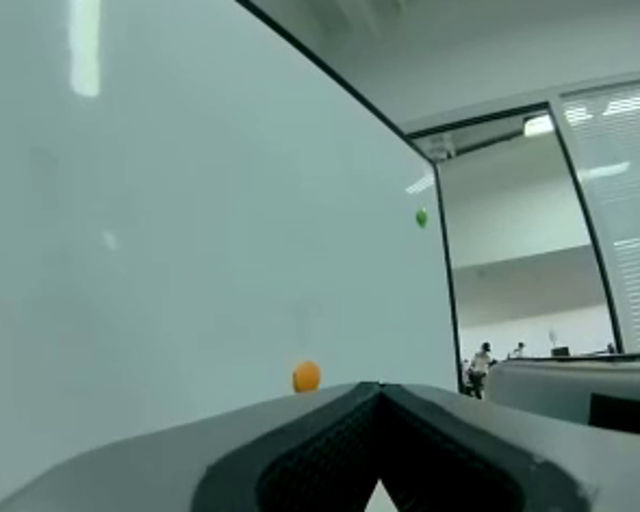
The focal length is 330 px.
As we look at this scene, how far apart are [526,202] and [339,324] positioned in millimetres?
3028

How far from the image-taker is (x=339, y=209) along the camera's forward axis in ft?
1.293

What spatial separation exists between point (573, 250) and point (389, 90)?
2305 mm

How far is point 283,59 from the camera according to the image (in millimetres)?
375

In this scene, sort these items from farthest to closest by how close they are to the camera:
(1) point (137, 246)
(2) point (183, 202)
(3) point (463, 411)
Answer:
(2) point (183, 202), (1) point (137, 246), (3) point (463, 411)

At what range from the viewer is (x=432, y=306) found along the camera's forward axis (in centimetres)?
51.2

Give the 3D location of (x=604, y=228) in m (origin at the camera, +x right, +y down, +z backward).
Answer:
(1.056, -0.083, -0.948)

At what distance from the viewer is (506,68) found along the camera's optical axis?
129.1cm

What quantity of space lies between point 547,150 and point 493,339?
192.9cm

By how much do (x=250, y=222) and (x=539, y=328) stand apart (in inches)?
121.64

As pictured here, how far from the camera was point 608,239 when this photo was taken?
931 millimetres

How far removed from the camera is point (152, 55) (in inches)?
9.75

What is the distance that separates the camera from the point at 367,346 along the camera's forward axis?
37.4 centimetres

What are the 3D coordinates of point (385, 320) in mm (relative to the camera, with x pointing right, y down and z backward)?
(82, 83, -411)

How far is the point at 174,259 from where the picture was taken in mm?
239

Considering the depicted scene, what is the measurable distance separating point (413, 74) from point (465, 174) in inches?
70.83

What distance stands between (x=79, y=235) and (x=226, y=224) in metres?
0.115

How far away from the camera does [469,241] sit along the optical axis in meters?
2.912

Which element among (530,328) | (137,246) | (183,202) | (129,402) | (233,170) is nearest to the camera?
(129,402)

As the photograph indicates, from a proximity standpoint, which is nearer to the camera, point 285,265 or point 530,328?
point 285,265

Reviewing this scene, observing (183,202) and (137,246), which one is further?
(183,202)

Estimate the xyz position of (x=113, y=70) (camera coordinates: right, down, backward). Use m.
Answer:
(-0.169, -0.142, -0.222)

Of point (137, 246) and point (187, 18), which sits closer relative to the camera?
point (137, 246)
